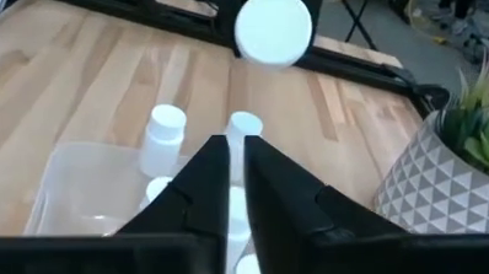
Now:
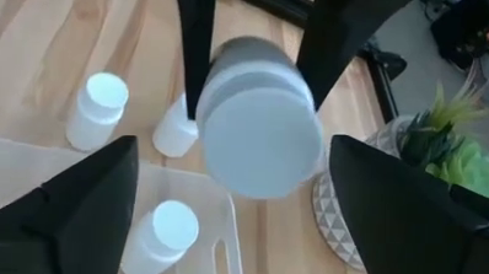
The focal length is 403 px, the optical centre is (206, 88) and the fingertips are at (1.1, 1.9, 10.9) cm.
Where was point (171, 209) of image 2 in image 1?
[236, 193]
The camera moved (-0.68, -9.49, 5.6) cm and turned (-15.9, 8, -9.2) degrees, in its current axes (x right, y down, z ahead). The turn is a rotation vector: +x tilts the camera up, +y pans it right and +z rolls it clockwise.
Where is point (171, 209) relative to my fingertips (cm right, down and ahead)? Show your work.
Same point in image 1: (236, 193)
Lens distortion: small
Corrected for the turn = (236, 193) rotated by (15.9, -8, 9.2) degrees = (172, 78)
Disparity in y = 78 - 209 = -131 px
Pixels from centre = 78 - 88 = -10 px
Depth = (focal length * move down - pixels from centre * move ahead) / disparity = (403 * (-9.49) - (-10) * 5.6) / (-131) = (-3824.47 - (-56)) / (-131) = -3768.47 / (-131) = 28.8 cm
Right of the camera = (x - centre x) * depth / focal length = (171 - 206) * 28.8 / 403 = -2.5 cm
Down from the camera = (y - centre y) * depth / focal length = (209 - 88) * 28.8 / 403 = 8.6 cm
From the fingertips = (right, down, depth) - fingertips = (-2.5, 8.6, 28.8) - (1.1, 1.9, 10.9) = (-3.6, 6.7, 17.9) cm
Is that point where the fingertips would close? no
